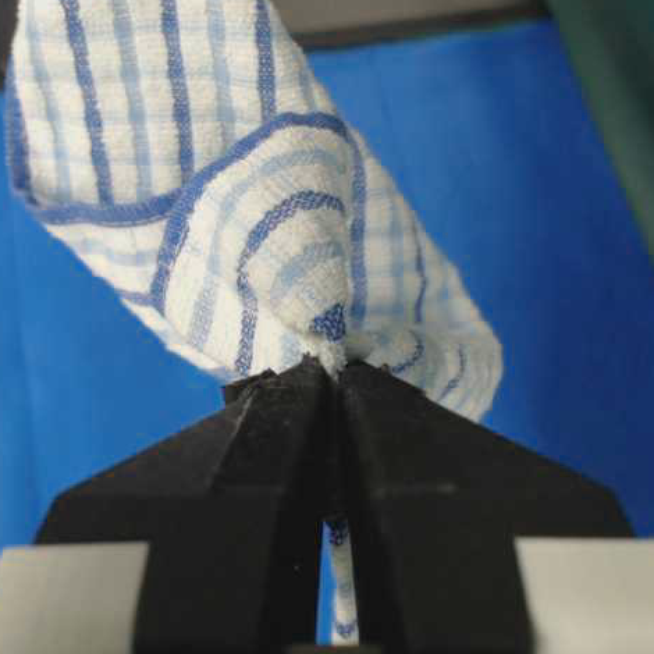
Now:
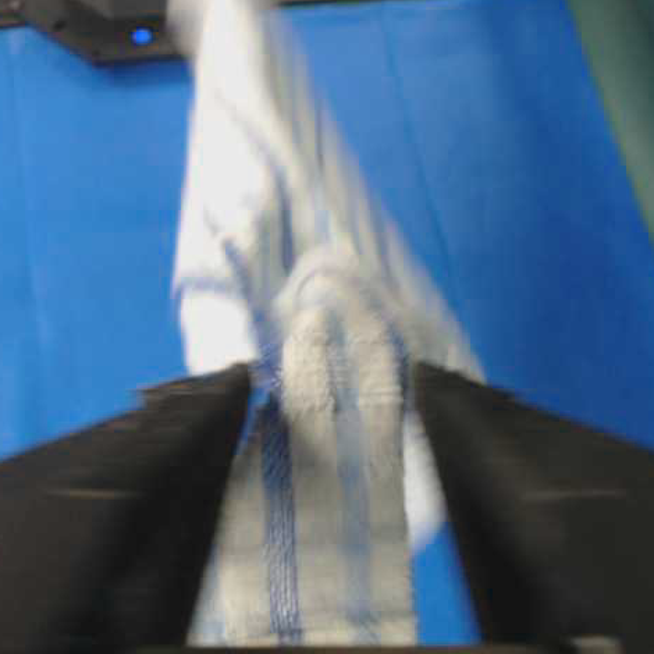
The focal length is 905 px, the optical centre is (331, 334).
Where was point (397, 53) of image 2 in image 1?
[390, 95]
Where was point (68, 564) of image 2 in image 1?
on the gripper
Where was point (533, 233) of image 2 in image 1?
[540, 270]
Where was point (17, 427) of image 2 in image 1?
[12, 498]
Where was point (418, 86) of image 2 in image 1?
[413, 127]
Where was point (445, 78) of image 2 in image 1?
[441, 117]
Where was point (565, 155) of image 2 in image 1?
[569, 188]
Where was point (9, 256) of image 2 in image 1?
[1, 321]
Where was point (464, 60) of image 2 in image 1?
[459, 98]
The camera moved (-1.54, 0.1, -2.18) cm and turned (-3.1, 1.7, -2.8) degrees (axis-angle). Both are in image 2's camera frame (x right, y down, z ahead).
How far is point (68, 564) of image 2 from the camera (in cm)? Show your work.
Match in image 1: it moves with the camera, so can't triangulate
Estimated depth ~ 7.8 cm
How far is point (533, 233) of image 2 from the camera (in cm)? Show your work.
Match in image 1: (540, 270)
Lens distortion: small
With the camera's turn undone = (540, 270) rotated by (3.1, -1.7, 2.8) degrees = (517, 231)
Parallax in x = 517 - 533 = -16 px
Pixels from centre = 517 - 331 = 186 px
Depth = (focal length * move right - pixels from centre * move ahead) / parallax = (905 * (-1.54) - 186 * (-2.18)) / (-16) = (-1393.7 - (-405.48)) / (-16) = -988.22 / (-16) = 61.8 cm
